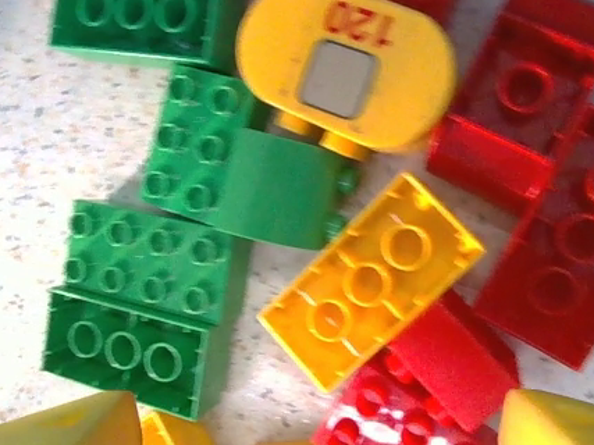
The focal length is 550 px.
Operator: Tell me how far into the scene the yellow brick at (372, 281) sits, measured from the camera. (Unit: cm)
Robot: 16.1 cm.
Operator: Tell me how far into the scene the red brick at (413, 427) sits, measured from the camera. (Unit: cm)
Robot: 15.7 cm.
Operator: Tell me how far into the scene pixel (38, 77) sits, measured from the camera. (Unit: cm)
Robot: 22.3 cm.
